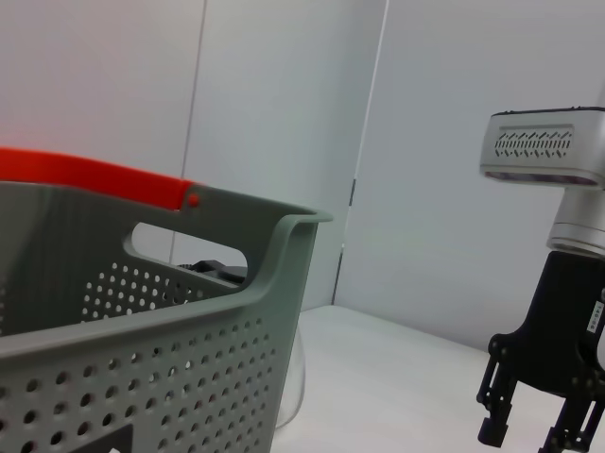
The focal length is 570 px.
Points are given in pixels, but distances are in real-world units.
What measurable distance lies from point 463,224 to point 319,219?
59.7cm

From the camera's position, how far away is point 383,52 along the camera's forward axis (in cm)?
90.3

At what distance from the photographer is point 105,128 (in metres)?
0.495

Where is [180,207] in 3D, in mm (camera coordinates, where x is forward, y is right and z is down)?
(411, -83, -17)

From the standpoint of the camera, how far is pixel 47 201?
43.8 centimetres

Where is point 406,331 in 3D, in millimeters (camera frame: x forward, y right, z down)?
(857, 163, 151)

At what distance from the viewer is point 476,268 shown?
844mm

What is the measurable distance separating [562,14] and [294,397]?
0.637 metres

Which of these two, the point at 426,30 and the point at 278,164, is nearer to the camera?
the point at 278,164

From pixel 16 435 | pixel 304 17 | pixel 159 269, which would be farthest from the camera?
pixel 304 17

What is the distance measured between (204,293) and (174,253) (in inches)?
8.52

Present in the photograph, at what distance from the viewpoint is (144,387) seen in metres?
0.217

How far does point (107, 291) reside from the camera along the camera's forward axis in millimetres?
436

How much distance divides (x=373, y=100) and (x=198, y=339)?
73.5 centimetres

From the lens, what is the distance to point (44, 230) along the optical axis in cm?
43.9

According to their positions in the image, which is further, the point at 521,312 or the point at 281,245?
the point at 521,312

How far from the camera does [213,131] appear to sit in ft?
2.009

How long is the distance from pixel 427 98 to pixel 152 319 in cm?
74.9

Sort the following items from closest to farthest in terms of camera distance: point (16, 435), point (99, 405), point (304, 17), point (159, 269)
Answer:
point (16, 435), point (99, 405), point (159, 269), point (304, 17)

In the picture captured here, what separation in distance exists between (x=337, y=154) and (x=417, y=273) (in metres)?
0.221

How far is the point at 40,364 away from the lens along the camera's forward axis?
17.5 cm

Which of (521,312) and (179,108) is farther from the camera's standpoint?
(521,312)

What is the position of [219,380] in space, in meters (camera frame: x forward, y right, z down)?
(0.262, -0.035, 0.068)
